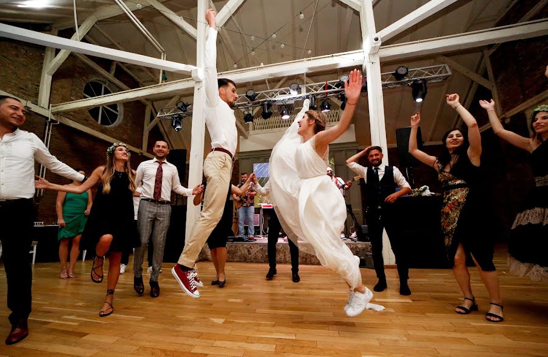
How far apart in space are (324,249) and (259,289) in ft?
4.55

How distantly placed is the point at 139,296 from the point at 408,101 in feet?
33.2

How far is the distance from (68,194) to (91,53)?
294 cm

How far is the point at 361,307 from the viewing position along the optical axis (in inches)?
58.4

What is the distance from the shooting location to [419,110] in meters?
8.95

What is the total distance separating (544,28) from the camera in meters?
4.14

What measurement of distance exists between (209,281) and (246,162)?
755 centimetres

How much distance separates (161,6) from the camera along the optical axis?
6.03 m

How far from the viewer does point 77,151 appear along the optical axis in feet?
24.2

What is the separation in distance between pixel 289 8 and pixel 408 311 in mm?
7943

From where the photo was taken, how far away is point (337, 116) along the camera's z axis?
9.79m

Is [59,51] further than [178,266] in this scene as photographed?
Yes

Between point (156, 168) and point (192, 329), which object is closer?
point (192, 329)

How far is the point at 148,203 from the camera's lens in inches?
94.7

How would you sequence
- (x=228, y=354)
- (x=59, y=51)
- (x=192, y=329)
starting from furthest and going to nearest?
(x=59, y=51) → (x=192, y=329) → (x=228, y=354)

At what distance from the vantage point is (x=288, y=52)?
26.2ft

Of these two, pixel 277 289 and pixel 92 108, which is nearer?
pixel 277 289

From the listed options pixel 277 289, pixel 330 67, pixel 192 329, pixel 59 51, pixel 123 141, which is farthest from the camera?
pixel 123 141

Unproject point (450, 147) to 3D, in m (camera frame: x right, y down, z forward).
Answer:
(1.49, -0.26, 1.95)

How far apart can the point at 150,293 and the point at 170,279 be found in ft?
1.93

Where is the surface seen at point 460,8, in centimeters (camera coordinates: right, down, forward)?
(538, -491, 665)

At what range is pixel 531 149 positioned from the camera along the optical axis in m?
1.87

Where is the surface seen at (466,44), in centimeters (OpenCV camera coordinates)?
(368, -256, 442)
